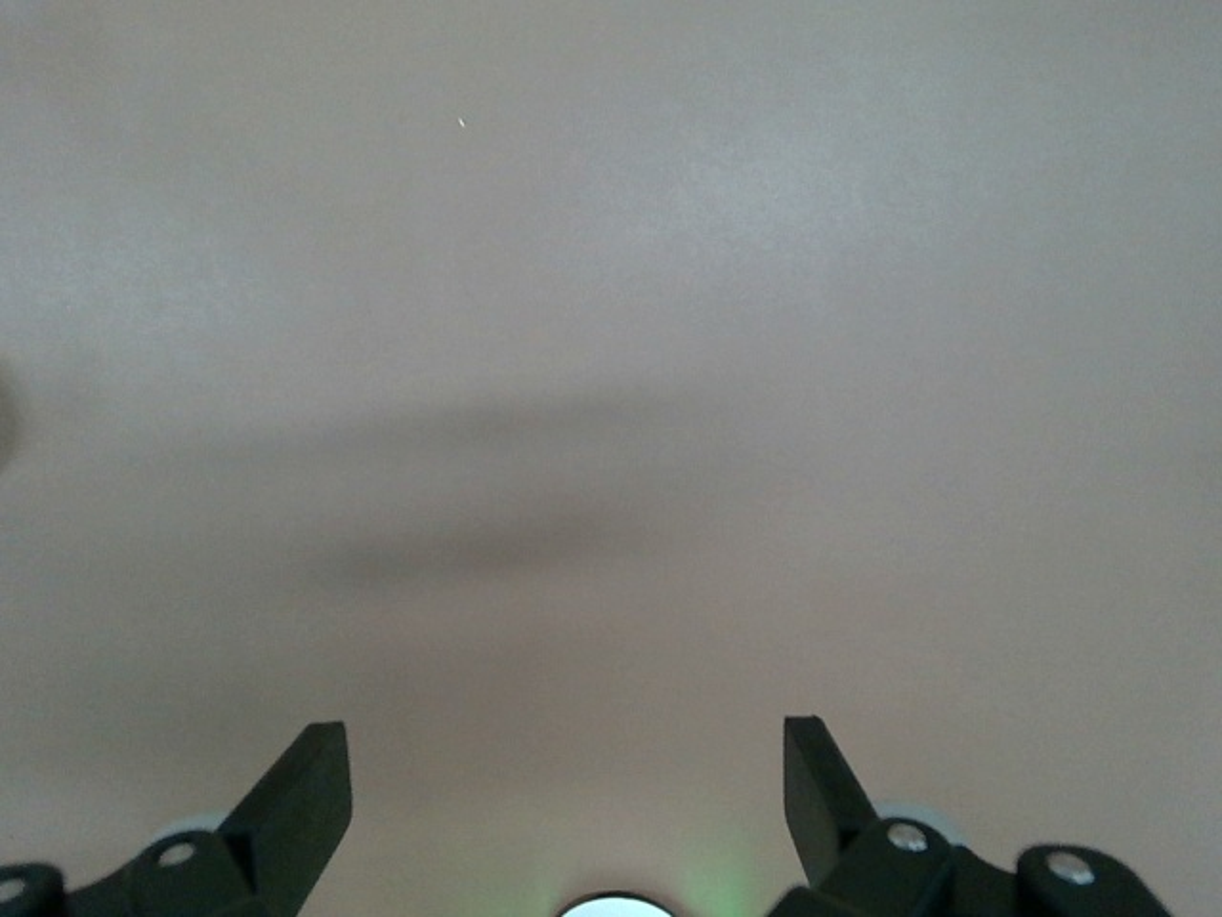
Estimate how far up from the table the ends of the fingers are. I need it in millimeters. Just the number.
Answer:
433
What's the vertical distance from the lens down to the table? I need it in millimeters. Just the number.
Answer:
579
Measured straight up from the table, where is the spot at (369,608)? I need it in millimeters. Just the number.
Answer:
0
